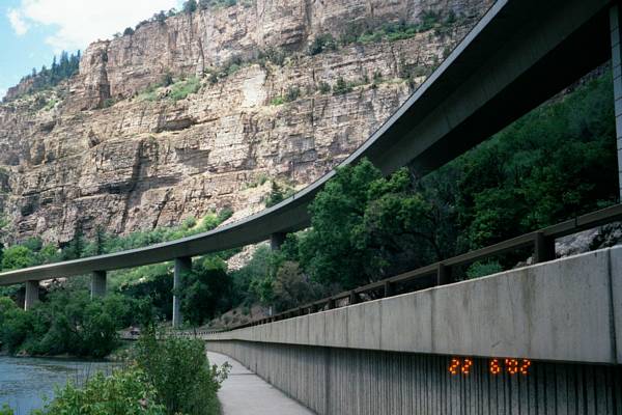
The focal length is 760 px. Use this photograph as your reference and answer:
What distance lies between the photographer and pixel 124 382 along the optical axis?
34.7 feet

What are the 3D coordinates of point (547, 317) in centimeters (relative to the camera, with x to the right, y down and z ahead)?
(204, 95, 654)

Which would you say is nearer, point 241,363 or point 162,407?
point 162,407

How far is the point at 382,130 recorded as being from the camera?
4009cm

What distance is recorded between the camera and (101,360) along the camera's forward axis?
73.9m

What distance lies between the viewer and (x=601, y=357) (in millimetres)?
5754

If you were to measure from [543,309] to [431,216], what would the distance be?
91.9 ft

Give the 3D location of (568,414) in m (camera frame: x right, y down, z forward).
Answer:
(2.25, 1.81, 6.62)

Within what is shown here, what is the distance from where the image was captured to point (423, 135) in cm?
3694

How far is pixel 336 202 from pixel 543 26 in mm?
16336

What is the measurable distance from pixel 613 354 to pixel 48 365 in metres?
61.4

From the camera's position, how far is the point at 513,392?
301 inches

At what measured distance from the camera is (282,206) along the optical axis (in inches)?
2488

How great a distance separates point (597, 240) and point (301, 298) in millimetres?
40983

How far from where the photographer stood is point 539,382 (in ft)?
23.5

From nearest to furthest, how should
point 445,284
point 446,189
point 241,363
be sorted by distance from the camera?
point 445,284 < point 446,189 < point 241,363

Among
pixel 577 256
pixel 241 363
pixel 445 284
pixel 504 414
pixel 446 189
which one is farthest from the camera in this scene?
pixel 241 363

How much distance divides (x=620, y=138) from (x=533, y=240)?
1410 centimetres

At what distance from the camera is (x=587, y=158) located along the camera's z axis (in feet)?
85.9

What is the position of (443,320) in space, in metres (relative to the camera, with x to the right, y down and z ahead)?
(1.57, 1.34, 8.99)

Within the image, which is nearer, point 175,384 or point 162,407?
point 162,407

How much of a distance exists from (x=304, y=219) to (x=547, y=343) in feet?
189

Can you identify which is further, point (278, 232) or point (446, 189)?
point (278, 232)
